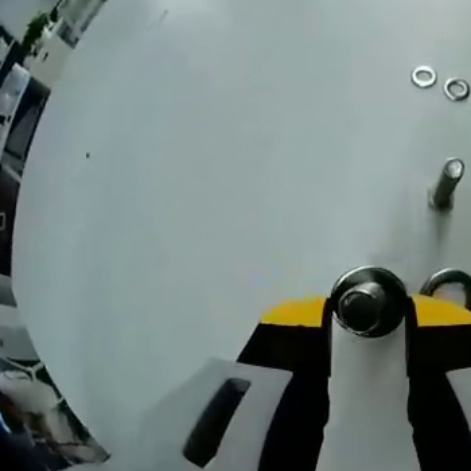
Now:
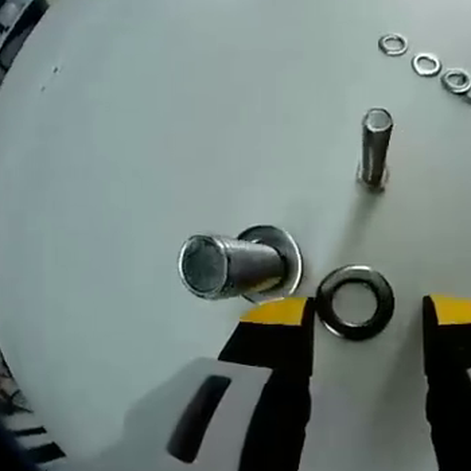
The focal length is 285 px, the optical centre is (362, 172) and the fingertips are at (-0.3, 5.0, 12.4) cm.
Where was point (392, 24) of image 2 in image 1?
[414, 56]
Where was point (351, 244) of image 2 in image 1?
[436, 256]
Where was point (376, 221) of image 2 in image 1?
[452, 235]
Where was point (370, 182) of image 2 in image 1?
[440, 205]
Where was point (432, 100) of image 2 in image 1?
[468, 120]
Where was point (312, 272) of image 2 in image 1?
[411, 285]
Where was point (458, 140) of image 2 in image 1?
out of view
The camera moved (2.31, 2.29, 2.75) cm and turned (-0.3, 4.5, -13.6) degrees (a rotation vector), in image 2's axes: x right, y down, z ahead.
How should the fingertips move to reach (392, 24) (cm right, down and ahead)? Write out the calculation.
Match in image 1: (414, 56)
Lens distortion: too large to triangulate
Depth by eye ≈ 18.2 cm
Right of the camera ≈ 2.1 cm
Down from the camera ≈ -10.4 cm
Offset = (right, down, depth) - fingertips = (2.1, -10.4, 18.2) - (-0.3, 5.0, 12.4) = (2.4, -15.4, 5.8) cm
Would closing now pinch that exact spot? no
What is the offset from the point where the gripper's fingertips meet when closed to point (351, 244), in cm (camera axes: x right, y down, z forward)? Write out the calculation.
Match in image 1: (436, 256)
Lens distortion: small
Without the rotation = (436, 256) rotated by (0.3, -4.5, 13.6) degrees = (392, 265)
Disparity in x = 392 - 351 = 41 px
Pixels from centre = 392 - 362 = 30 px
Depth = (focal length · move right - pixels from centre · move ahead) / disparity = (285 · 2.31 - 30 · 2.75) / 41 = (658.35 - 82.5) / 41 = 575.85 / 41 = 14.0 cm
Right of the camera = (x - centre x) · depth / focal length = (351 - 362) · 14.0 / 285 = -0.5 cm
Down from the camera = (y - centre y) · depth / focal length = (244 - 172) · 14.0 / 285 = 3.5 cm
Offset = (right, down, depth) - fingertips = (-0.5, 3.5, 14.0) - (-0.3, 5.0, 12.4) = (-0.2, -1.5, 1.6) cm
Would closing now pinch that exact spot? no
